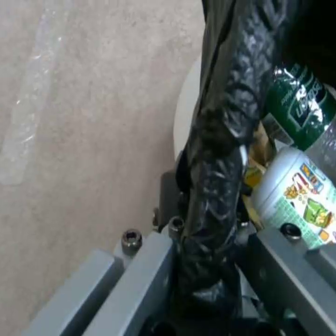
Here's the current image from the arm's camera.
the spot at column 89, row 83 depth	39 centimeters
the spot at column 13, row 82 depth value	39 centimeters
camera-to-spot at column 168, row 108 distance	39 centimeters
the spot at column 158, row 170-the spot at column 177, row 24 closer to camera	The spot at column 158, row 170
camera-to-spot at column 114, row 90 distance	39 centimeters
the spot at column 50, row 92 camera depth	39 centimeters
